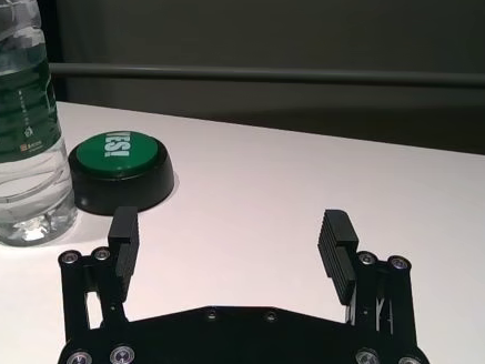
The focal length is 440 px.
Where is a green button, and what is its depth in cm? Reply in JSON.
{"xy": [118, 153], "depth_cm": 34.3}
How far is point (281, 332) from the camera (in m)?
0.11
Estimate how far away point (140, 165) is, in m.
0.33
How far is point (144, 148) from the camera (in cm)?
35.3
